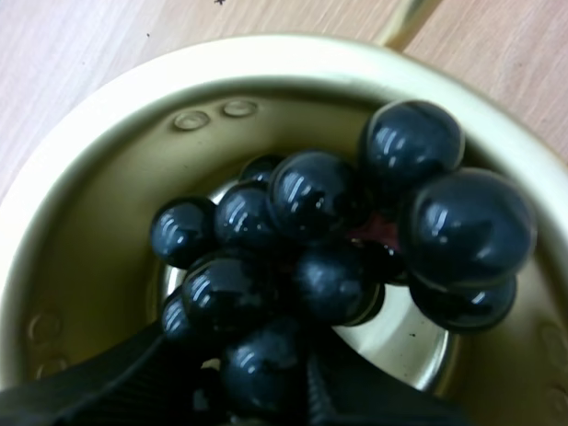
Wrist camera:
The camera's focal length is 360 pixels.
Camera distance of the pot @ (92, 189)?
about 4.0 inches
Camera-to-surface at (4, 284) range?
about 3.8 inches
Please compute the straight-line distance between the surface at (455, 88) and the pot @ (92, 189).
about 3.8 inches
